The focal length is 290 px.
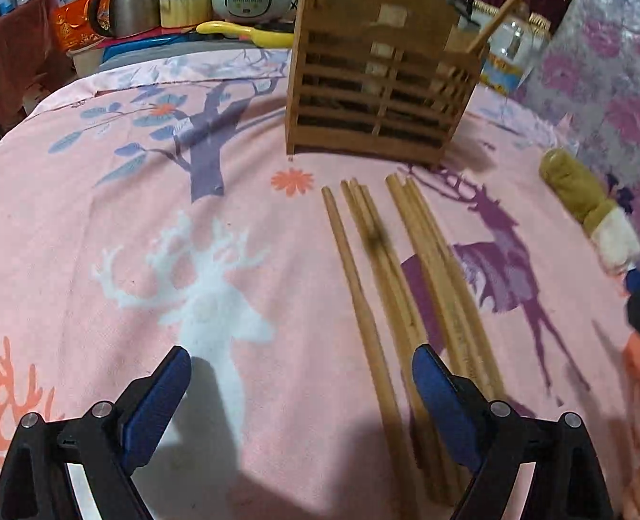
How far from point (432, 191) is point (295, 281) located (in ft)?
0.484

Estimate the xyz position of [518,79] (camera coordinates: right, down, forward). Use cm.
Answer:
(48.6, -43.6, 48.3)

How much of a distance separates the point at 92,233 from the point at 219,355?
4.50 inches

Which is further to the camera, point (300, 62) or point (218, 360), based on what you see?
point (300, 62)

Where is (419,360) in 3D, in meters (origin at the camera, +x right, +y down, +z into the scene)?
(0.041, 0.040, 0.109)

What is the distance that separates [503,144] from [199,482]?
0.480 m

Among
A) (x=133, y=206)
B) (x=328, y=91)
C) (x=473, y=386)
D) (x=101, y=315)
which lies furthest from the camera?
(x=328, y=91)

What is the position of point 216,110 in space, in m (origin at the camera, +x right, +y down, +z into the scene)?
(-0.094, -0.140, 0.236)

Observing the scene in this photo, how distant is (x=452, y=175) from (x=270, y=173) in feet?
0.558

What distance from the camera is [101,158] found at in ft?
0.594

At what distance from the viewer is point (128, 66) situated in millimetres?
300

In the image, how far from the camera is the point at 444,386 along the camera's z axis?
86mm

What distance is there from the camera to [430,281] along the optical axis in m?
0.166

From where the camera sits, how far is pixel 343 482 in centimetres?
9.7

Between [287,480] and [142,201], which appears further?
[142,201]

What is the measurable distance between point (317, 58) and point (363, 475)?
241 millimetres

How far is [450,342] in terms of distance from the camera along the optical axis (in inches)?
5.67

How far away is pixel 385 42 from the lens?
157mm

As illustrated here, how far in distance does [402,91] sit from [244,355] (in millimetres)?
209

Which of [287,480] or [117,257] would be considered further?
[117,257]

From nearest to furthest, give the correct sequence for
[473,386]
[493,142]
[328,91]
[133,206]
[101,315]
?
1. [473,386]
2. [101,315]
3. [133,206]
4. [328,91]
5. [493,142]

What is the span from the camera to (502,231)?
0.703 ft

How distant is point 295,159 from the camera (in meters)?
0.215
